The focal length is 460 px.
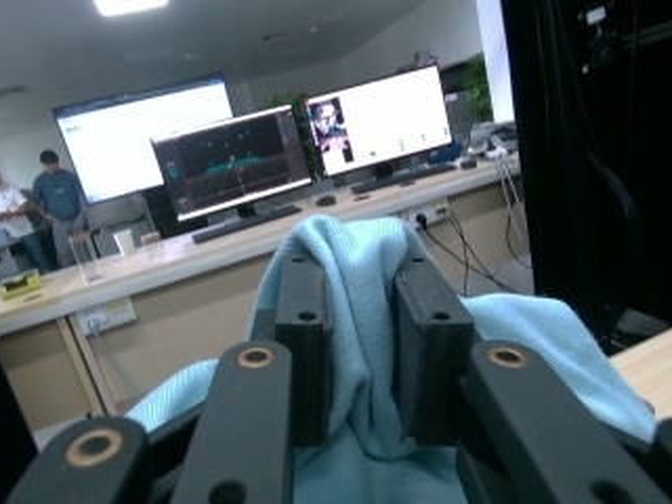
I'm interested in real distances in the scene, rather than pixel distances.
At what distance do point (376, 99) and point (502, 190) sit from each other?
0.662m

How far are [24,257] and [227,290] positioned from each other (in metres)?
4.320

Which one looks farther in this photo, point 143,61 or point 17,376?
point 143,61

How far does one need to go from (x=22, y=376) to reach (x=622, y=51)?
6.628 ft

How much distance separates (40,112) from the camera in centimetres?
526.2

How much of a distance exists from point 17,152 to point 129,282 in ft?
16.695

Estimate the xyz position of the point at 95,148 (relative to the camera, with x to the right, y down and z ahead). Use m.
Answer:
(-2.489, -1.076, 4.569)

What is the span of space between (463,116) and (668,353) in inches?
204.21

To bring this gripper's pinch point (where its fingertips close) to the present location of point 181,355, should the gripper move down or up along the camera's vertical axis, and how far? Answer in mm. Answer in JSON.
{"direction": "down", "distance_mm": 355}

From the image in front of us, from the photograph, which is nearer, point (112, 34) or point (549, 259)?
point (549, 259)

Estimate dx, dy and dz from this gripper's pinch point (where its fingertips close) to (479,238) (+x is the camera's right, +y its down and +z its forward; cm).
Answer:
(57.1, -6.1, 174.4)

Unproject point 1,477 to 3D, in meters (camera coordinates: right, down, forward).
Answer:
(-0.790, 0.533, 1.027)

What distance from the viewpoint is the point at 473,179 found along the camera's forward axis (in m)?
1.762

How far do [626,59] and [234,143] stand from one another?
1.391 metres

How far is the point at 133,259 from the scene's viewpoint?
171.5cm

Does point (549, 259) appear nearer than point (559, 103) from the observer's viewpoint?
No

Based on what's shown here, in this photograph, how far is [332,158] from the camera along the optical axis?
2.021m

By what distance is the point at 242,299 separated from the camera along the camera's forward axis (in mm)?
1592

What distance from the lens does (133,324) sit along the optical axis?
4.861ft

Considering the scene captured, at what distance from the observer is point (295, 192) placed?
209.2cm

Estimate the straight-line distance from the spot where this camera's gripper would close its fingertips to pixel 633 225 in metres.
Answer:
1.550

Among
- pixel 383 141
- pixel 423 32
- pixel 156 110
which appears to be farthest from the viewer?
pixel 423 32

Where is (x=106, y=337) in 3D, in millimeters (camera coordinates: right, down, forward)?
(-759, 281, 1460)

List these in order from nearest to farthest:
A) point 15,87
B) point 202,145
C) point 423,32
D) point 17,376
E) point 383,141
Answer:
point 17,376 < point 202,145 < point 383,141 < point 15,87 < point 423,32

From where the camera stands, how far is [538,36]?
139.0 centimetres

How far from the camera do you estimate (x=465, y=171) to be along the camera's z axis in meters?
1.896

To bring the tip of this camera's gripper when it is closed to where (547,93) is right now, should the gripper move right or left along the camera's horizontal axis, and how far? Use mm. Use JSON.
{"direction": "right", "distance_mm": 645}
